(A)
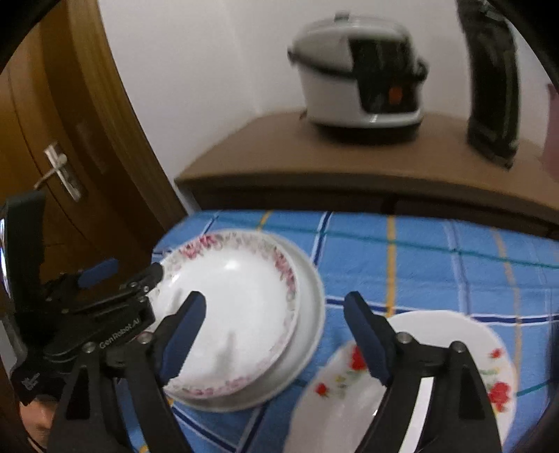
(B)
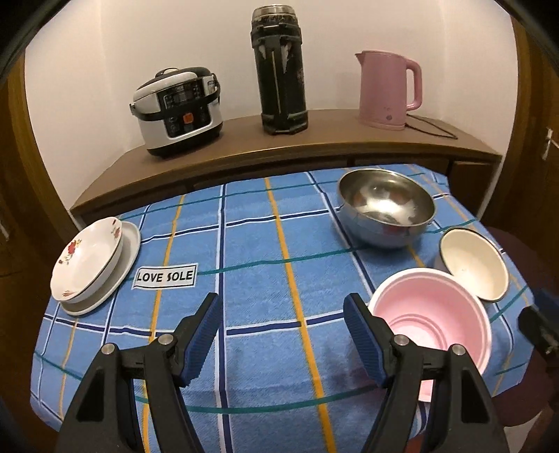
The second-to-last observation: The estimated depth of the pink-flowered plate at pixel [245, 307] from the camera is 19.7cm.
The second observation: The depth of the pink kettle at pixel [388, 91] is 41.0cm.
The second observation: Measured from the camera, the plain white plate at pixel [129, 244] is 29.2cm away.
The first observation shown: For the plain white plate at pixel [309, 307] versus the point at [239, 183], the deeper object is the point at [239, 183].
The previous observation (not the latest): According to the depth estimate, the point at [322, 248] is 22.4cm from the camera.
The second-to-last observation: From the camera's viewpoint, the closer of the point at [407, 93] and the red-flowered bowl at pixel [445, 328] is the red-flowered bowl at pixel [445, 328].
